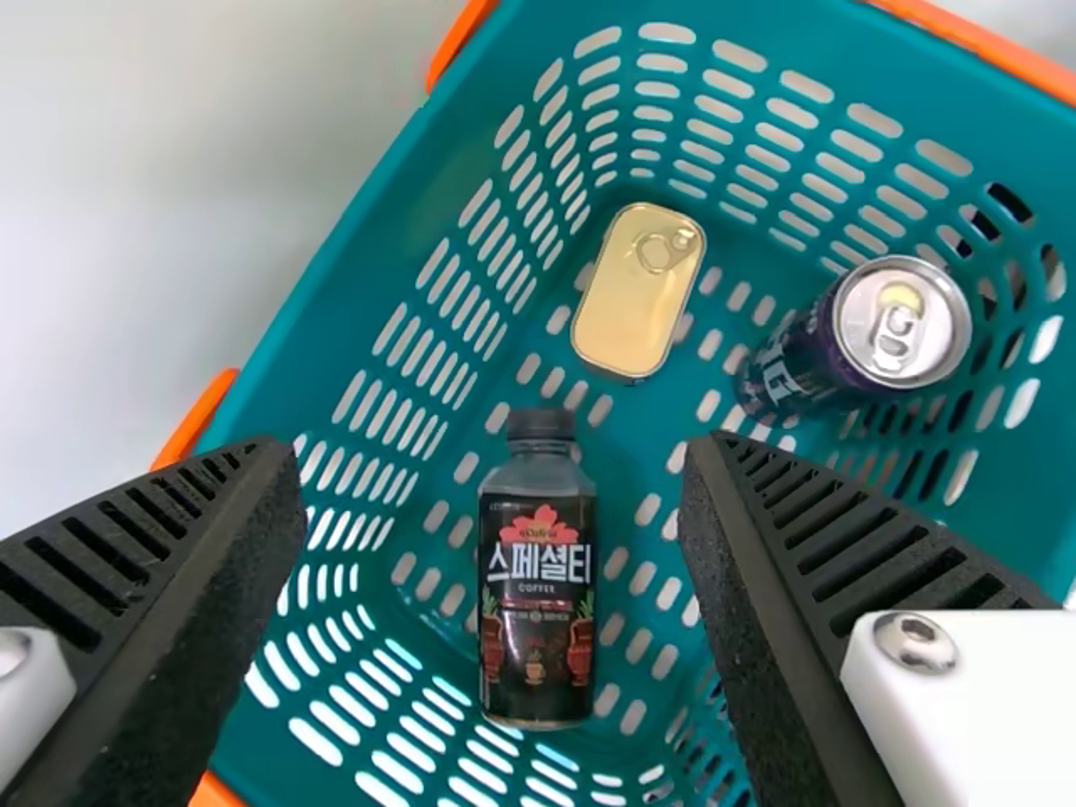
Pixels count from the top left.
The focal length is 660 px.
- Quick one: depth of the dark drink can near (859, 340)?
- The depth is 26.3 centimeters.
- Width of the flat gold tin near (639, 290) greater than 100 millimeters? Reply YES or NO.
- NO
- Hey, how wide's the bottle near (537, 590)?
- Around 6.0 centimeters across.
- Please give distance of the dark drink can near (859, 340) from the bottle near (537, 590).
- Approximately 19.0 centimeters.
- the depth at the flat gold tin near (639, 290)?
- It's roughly 37.6 centimeters from the lens.
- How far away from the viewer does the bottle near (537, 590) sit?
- Depth: 33.1 centimeters.
